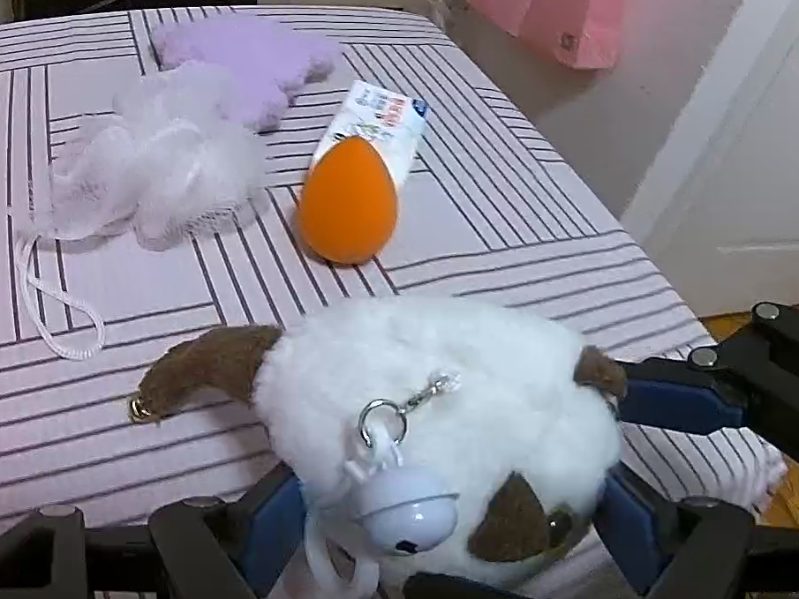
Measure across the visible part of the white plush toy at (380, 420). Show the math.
Actual size ≈ 6.6 cm
Edge pixels: (369, 299), (397, 584)
Size in pixels = sqrt((397 - 369)^2 + (584 - 299)^2) = 286 px
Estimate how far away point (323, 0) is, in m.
1.154
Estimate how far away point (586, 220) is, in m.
0.342
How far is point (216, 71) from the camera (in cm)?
27.1
